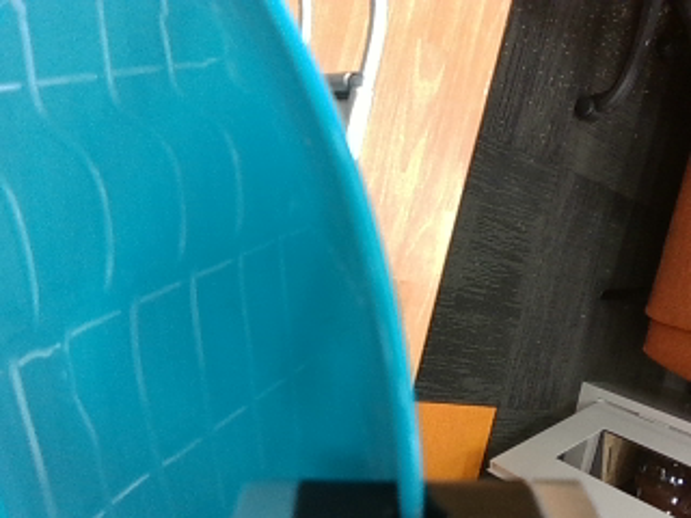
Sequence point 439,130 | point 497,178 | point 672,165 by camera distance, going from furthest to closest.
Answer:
point 672,165, point 497,178, point 439,130

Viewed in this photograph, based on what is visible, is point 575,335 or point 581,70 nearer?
point 581,70

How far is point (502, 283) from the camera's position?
1551 millimetres

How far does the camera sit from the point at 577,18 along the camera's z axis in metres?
1.545

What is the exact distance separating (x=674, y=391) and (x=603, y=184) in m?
0.844

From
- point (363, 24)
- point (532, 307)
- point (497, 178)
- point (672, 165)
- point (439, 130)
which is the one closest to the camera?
point (363, 24)

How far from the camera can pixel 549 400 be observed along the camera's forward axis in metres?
1.742

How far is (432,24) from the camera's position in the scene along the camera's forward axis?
1.162 feet

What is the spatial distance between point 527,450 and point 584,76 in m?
0.905

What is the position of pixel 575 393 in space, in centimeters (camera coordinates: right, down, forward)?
(59.5, 37.1, 180.7)

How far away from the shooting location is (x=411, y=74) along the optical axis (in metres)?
0.352

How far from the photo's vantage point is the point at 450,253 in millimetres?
1433

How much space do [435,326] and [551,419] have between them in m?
0.544

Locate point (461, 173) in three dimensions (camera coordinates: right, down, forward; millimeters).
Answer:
(61, -49, 386)

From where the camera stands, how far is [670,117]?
72.89 inches

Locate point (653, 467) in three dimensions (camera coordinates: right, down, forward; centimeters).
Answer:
(80.6, 57.0, 180.8)

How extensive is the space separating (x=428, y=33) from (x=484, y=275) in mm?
1194

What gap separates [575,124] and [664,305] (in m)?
0.488

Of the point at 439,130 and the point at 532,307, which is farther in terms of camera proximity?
the point at 532,307

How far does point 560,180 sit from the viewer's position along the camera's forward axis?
1.610 m

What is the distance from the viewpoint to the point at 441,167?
0.377 m

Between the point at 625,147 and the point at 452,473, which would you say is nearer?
the point at 452,473

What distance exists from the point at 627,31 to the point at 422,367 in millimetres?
992
